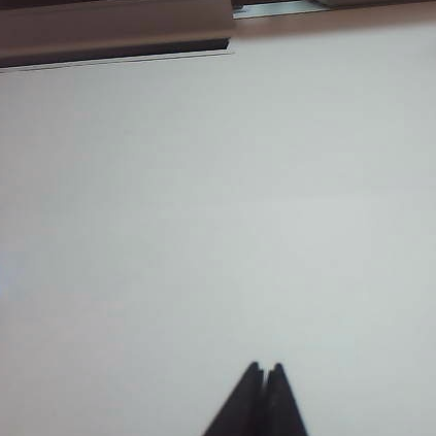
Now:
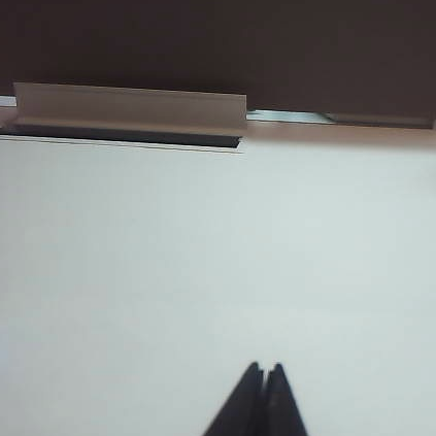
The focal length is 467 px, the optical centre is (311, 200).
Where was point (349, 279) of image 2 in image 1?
[359, 163]
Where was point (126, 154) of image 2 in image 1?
[112, 70]
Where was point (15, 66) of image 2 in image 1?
out of view
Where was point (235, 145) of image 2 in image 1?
[224, 47]
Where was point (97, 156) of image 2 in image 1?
[82, 76]
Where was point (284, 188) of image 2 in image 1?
[282, 82]
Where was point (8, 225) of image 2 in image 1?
[2, 155]
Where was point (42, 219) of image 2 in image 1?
[35, 144]
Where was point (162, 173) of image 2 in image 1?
[151, 85]
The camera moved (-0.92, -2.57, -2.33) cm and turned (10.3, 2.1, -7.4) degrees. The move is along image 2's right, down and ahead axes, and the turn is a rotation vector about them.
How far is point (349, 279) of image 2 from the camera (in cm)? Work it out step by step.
Same point in image 1: (359, 163)
Lens distortion: small
Without the rotation = (359, 163) rotated by (-10.3, -2.1, 7.4) degrees = (341, 252)
Parallax in y = 252 - 279 = -27 px
Pixels from centre = 252 - 200 = 52 px
Depth = (focal length * move down - pixels from centre * move ahead) / parallax = (467 * (-2.57) - 52 * (-2.33)) / (-27) = (-1200.19 - (-121.16)) / (-27) = -1079.03 / (-27) = 40.0 cm
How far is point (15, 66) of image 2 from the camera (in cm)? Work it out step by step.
Same point in image 1: out of view, so can't triangulate
Depth by eye ~ 74.7 cm
